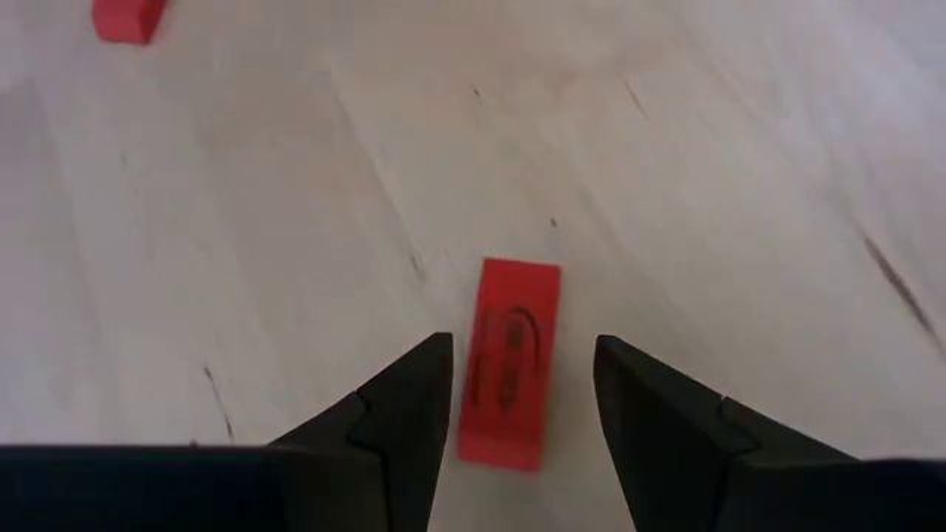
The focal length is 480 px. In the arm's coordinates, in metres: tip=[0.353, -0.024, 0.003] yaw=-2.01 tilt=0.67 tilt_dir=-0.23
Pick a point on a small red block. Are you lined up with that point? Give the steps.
Small red block: pixel (512, 339)
Going straight down, the gripper lands at: (524, 357)
Offset right in the picture ~ -0.002 m
Offset up in the picture ~ 0.005 m
Picture right, in the arm's axes = (cos(yaw), sin(yaw)) = (cos(-2.01), sin(-2.01)) = (-0.425, -0.905)
Picture up, in the arm's axes = (-sin(yaw), cos(yaw)) = (0.905, -0.425)
Move = offset right * picture right + offset up * picture up = -0.002 * (-0.425, -0.905) + 0.005 * (0.905, -0.425) = (0.005, 0.000) m
Target = tip + move = (0.353, -0.024) + (0.005, 0.000) = (0.358, -0.024) m
Distance to move = sqrt(0.005**2 + 0.000**2) = 0.005 m
Lined up (within 0.02 m)? 0.005 < 0.02, so yes
